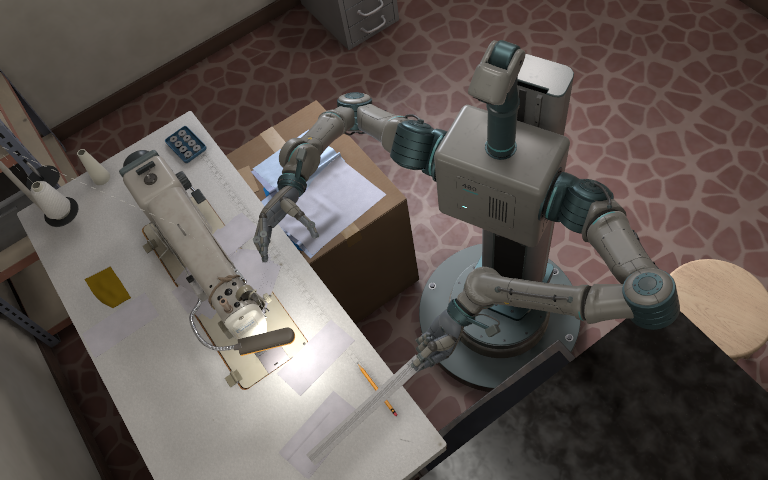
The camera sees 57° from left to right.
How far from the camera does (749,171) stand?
262.1 cm

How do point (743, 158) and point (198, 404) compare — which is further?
point (743, 158)

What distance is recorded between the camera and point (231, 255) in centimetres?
179.1

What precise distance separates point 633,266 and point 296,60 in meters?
2.178

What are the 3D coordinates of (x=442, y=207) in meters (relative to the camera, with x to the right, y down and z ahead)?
(0.142, -0.079, 1.730)

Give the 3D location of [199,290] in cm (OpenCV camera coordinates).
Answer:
(-39.9, 10.9, 154.2)

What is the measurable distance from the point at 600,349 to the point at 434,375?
845mm

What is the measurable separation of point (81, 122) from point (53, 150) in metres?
0.209

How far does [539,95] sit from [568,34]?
1.697 m

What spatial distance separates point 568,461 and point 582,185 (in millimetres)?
584

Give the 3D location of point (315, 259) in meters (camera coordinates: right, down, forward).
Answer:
(-0.195, 0.055, 2.027)

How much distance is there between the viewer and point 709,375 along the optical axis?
1561 mm

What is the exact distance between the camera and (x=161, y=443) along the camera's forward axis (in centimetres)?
157.6

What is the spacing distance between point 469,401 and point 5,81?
2.023m

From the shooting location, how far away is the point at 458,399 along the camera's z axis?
7.618 ft

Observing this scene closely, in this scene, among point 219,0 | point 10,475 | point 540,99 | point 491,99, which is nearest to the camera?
point 491,99

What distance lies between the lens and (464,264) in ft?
8.243

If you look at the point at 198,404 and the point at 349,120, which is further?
the point at 349,120

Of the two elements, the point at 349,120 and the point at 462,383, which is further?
the point at 462,383

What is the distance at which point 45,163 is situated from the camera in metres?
2.394

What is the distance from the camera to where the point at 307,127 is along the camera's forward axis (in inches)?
89.36

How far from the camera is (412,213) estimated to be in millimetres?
2696

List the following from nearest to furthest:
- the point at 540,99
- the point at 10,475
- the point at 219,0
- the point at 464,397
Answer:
the point at 540,99 < the point at 10,475 < the point at 464,397 < the point at 219,0
